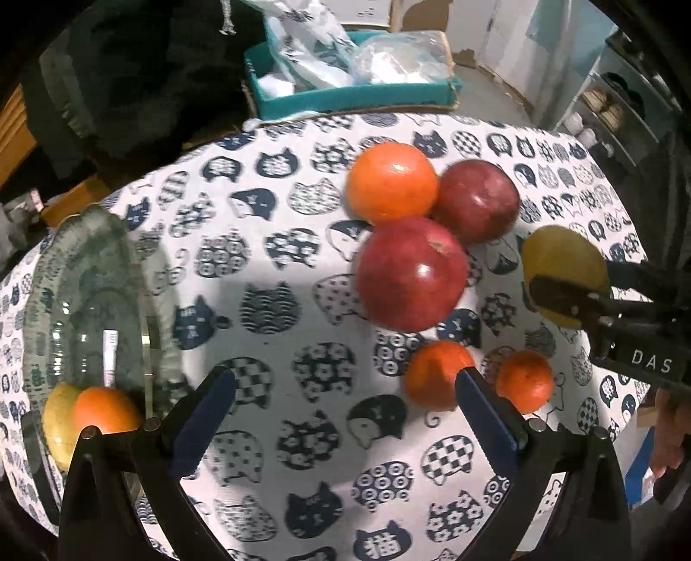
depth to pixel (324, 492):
12.8 centimetres
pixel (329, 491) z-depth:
13.0 centimetres
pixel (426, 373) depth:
14.2 centimetres
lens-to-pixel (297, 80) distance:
33.5 centimetres
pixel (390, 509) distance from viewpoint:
12.9 centimetres
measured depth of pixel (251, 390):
14.4 centimetres
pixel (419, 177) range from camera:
15.9 centimetres
